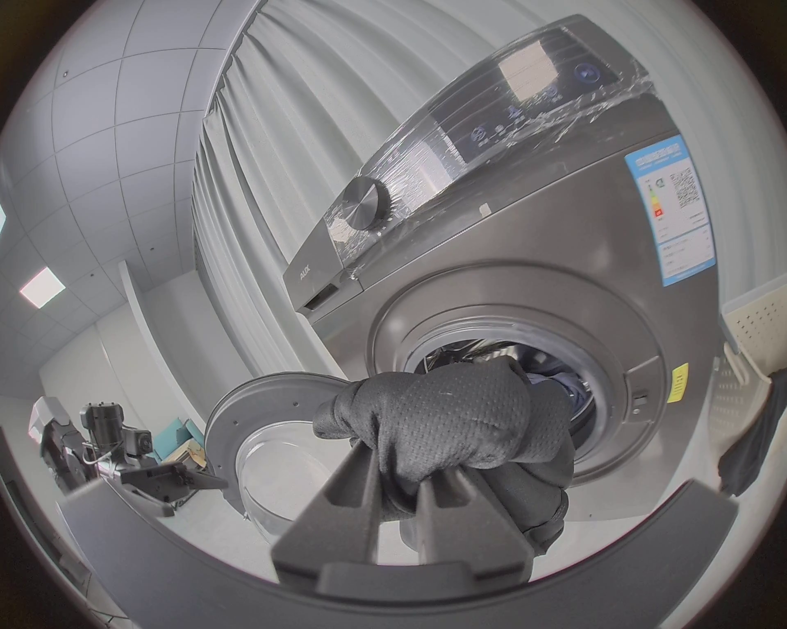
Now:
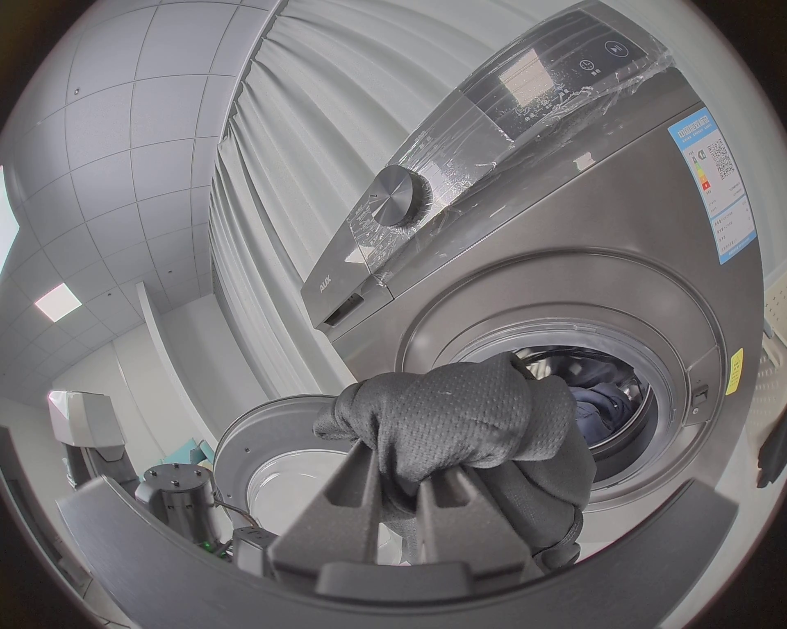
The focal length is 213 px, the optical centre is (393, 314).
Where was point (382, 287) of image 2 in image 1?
[353, 279]
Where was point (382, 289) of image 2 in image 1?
[354, 281]
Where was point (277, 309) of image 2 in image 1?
[260, 288]
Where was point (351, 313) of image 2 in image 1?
[327, 300]
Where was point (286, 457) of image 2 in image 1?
[271, 428]
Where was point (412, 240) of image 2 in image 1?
[378, 243]
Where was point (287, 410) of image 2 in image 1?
[271, 387]
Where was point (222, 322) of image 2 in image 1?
[205, 299]
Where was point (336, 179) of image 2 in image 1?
[321, 162]
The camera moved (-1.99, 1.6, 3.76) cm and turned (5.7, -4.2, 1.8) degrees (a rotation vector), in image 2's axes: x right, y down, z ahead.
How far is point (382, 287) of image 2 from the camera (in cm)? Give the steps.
Match in image 1: (353, 279)
Lens distortion: small
With the camera's turn undone = (353, 279) rotated by (-5.7, 4.2, -1.8) degrees = (369, 302)
Parallax in y = 302 - 287 = 15 px
Pixels from centre = 302 - 314 = -12 px
Depth = (focal length * move down - pixels from centre * move ahead) / parallax = (213 * 1.6 - (-12) * 3.76) / 15 = (340.8 - (-45.12)) / 15 = 385.92 / 15 = 25.7 cm
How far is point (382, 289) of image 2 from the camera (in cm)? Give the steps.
Match in image 1: (354, 281)
Lens distortion: small
With the camera's turn undone = (354, 281) rotated by (-5.7, 4.2, -1.8) degrees = (370, 304)
Parallax in y = 304 - 289 = 15 px
Pixels from centre = 304 - 314 = -10 px
Depth = (focal length * move down - pixels from centre * move ahead) / parallax = (213 * 1.6 - (-10) * 3.76) / 15 = (340.8 - (-37.6)) / 15 = 378.4 / 15 = 25.2 cm
